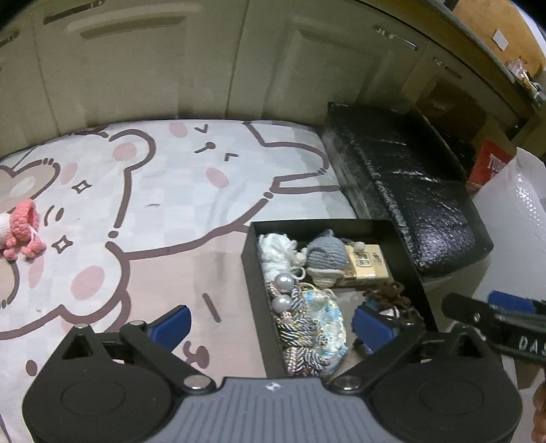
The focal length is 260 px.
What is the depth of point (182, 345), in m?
0.243
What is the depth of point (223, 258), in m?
0.304
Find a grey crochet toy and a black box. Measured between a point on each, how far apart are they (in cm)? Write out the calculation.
Grey crochet toy: at (327, 253), depth ≈ 27.8 cm
Black box: at (382, 232), depth ≈ 34.1 cm
Offset across the image ≈ 9.9 cm
Depth offset = 34.1 − 27.8 = 6.3 cm
Distance = √(offset across the image² + depth offset²) = √(9.9² + 6.3²) = 11.7 cm
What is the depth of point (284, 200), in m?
0.374
